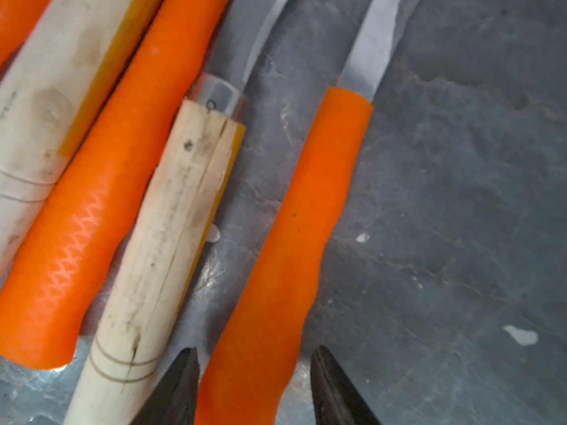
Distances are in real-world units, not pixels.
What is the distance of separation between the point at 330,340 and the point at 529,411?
0.075 m

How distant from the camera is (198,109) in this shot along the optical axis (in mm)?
77

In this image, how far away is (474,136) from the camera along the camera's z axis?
0.096 metres

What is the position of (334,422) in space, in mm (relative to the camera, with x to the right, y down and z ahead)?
(13, 52, 74)

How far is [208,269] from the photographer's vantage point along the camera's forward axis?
0.102m

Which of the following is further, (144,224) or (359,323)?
(359,323)

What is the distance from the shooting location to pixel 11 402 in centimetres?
10.8

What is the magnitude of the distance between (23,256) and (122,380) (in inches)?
2.03

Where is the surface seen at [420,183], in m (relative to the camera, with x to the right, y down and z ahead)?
(0.046, -0.009, 0.098)

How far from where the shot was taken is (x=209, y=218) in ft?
0.281

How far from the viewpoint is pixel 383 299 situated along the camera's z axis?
0.338 ft

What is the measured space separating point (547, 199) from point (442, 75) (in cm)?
5.2

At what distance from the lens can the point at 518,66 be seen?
0.307 ft

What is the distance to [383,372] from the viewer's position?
0.107 m

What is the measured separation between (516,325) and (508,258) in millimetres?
23

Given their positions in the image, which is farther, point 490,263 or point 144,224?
point 490,263

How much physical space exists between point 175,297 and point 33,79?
0.073 metres

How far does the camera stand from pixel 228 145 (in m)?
0.080

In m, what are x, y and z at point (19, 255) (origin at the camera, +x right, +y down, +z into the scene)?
(-0.092, 0.014, 0.084)

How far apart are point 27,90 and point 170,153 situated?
43 millimetres
